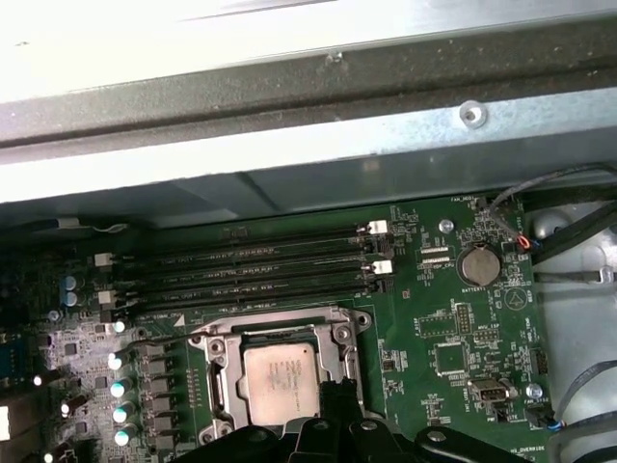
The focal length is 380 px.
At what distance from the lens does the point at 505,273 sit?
0.21 m

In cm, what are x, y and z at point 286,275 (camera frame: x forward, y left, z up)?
(21.3, 1.1, -2.1)

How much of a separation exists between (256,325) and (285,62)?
169 mm

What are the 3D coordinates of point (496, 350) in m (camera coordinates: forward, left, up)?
(0.207, -0.104, -0.062)

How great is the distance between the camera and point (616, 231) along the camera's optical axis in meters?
0.22

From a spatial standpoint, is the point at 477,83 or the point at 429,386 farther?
the point at 429,386

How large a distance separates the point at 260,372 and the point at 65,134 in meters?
0.17

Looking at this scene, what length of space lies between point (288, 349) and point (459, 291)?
0.10 metres

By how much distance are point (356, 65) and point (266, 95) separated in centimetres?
1.6

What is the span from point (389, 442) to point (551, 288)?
0.17 m

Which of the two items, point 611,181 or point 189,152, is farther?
point 611,181

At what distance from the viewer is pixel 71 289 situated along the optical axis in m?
0.21

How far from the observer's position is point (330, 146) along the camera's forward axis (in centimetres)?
6.7

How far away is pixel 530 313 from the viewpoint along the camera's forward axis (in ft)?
0.68

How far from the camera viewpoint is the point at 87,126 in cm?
6.7

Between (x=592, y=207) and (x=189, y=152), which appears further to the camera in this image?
(x=592, y=207)

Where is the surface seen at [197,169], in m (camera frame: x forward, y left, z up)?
(0.068, 0.019, 0.012)

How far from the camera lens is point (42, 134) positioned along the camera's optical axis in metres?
0.07

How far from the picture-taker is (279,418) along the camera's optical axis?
20.3cm

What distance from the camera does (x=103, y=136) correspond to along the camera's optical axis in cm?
6.8

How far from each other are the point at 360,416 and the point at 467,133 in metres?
0.10
